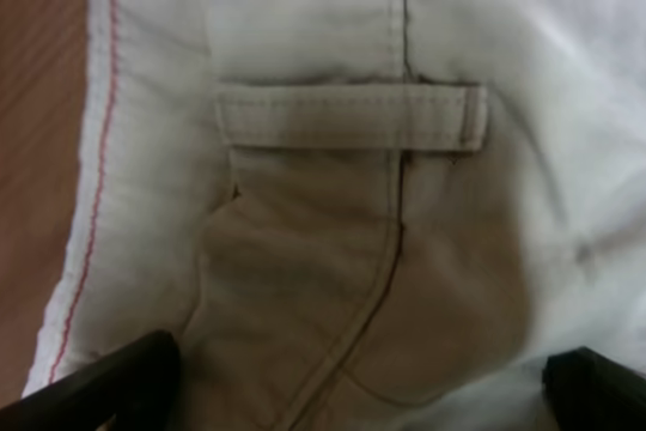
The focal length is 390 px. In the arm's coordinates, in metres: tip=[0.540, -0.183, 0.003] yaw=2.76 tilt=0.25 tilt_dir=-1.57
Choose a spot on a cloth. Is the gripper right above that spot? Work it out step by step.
Cloth: at (369, 261)
Going straight down, the gripper lands at: (363, 354)
Gap right in the image ≈ 0.001 m
Gap up in the image ≈ 0.025 m
Image right, in the arm's axes = (cos(yaw), sin(yaw)) = (cos(2.76), sin(2.76)) = (-0.928, 0.372)
Image up, in the arm's axes = (-sin(yaw), cos(yaw)) = (-0.372, -0.928)
Move = gap right * image right + gap up * image up = 0.001 * (-0.928, 0.372) + 0.025 * (-0.372, -0.928) = (-0.010, -0.023) m
Target = tip + move = (0.540, -0.183) + (-0.010, -0.023) = (0.530, -0.206) m
Length of the move = sqrt((-0.010)^2 + (-0.023)^2) = 0.025 m
Lined up (within 0.02 m)? 0.025 >= 0.02, so no
